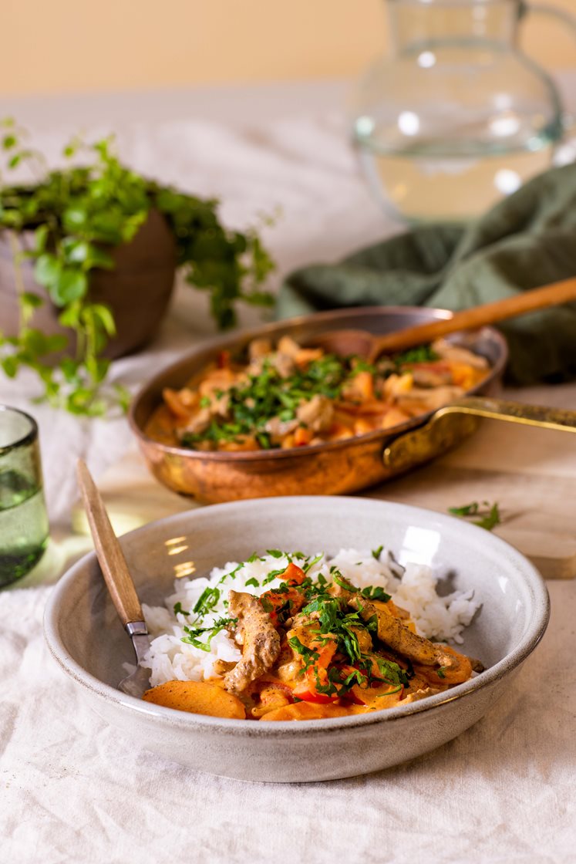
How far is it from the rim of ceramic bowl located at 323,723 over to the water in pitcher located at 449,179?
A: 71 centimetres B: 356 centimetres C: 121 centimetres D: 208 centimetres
A
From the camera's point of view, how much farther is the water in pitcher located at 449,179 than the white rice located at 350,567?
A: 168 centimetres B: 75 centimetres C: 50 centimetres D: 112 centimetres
C
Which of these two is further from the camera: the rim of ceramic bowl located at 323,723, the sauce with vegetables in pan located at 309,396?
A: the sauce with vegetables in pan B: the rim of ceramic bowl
A
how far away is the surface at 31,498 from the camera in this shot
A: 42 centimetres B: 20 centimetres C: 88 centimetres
C
